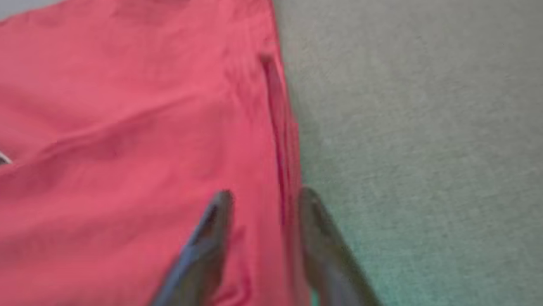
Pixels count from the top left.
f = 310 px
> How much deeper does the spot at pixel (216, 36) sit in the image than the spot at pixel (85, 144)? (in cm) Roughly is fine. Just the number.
4
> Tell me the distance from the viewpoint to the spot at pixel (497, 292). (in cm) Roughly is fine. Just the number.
11
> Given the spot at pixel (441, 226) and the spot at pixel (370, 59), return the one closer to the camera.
spot at pixel (441, 226)
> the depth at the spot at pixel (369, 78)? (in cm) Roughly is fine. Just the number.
16
